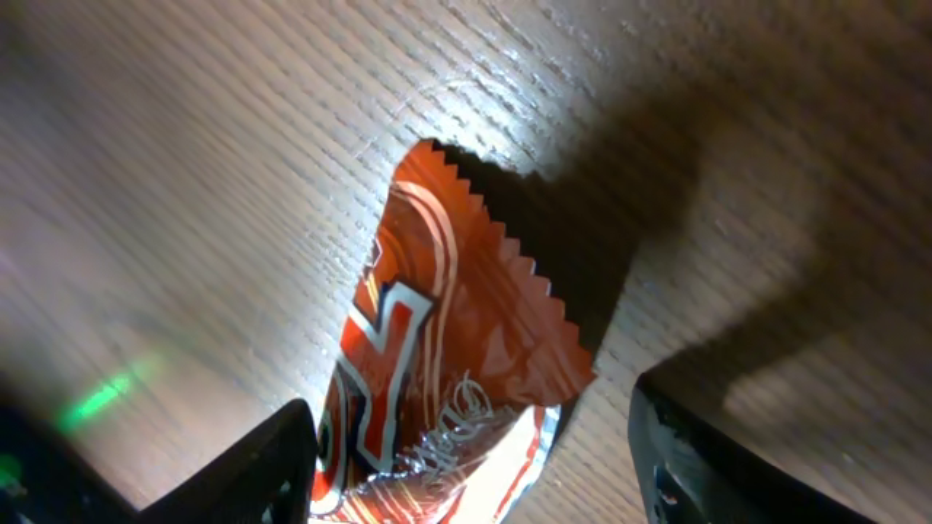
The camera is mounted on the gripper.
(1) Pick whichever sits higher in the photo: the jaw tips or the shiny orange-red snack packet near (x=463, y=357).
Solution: the shiny orange-red snack packet near (x=463, y=357)
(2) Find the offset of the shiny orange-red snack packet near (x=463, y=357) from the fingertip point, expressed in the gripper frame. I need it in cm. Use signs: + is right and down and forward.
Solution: 0.1, -2.8, -1.2
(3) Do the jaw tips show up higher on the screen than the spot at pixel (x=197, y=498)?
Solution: yes
